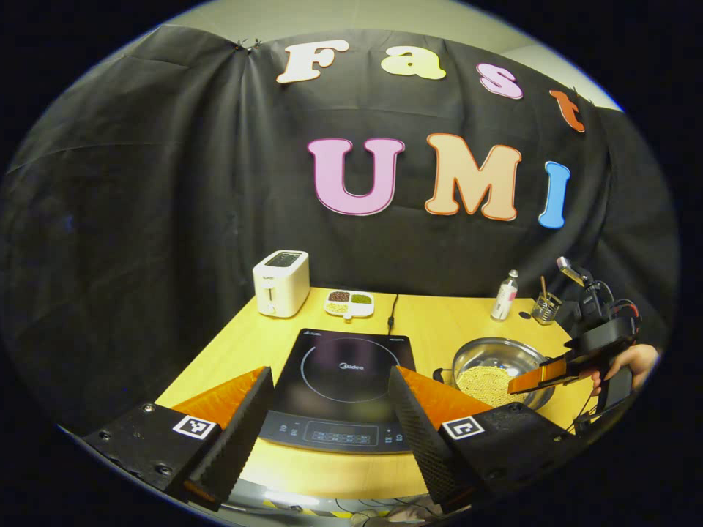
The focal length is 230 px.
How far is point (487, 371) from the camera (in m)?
0.389
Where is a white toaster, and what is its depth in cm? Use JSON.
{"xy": [281, 273], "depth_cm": 62.2}
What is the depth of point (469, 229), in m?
0.699
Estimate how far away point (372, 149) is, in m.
0.654
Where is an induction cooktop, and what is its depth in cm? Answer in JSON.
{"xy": [329, 414], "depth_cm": 31.1}
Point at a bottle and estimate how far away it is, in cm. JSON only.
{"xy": [509, 286], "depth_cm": 57.5}
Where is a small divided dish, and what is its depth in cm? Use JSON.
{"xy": [349, 304], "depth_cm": 73.6}
